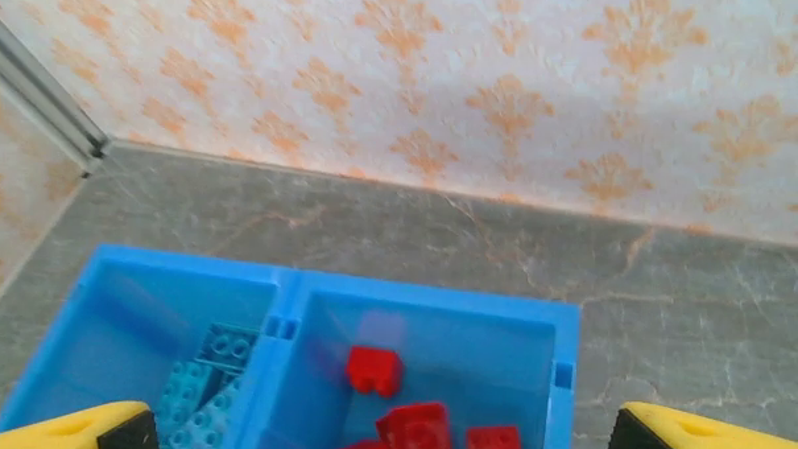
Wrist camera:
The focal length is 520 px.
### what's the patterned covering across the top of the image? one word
Wallpaper

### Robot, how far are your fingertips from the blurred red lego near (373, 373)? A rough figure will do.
About 25 cm from the blurred red lego near (373, 373).

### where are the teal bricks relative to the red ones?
The teal bricks are in the bin to the left of the one holding the red bricks.

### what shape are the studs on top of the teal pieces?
The studs are round.

